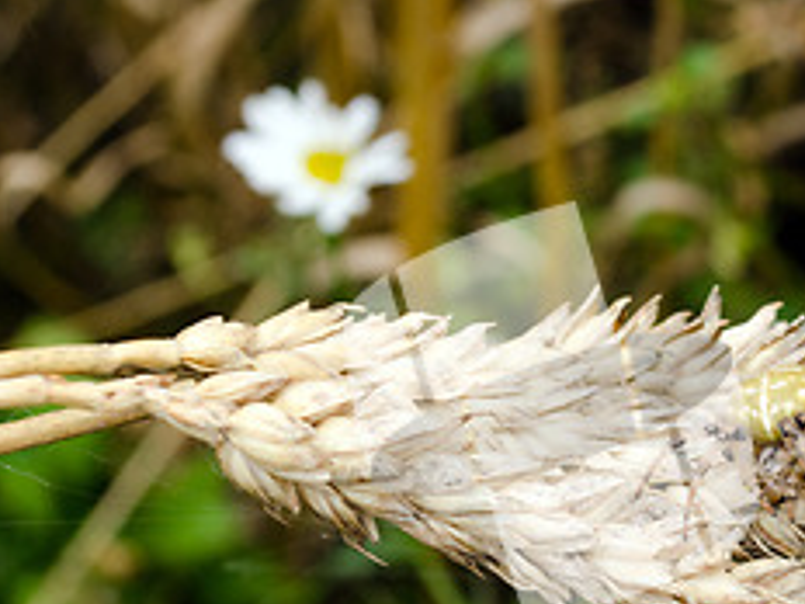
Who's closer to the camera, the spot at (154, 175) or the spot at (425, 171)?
the spot at (425, 171)
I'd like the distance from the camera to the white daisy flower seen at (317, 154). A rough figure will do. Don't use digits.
three hundred eight millimetres
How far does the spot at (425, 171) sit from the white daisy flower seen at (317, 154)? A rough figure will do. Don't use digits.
twenty-five millimetres
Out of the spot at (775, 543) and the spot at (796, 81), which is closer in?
the spot at (775, 543)
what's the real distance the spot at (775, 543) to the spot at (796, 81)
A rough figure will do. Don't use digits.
two hundred thirteen millimetres
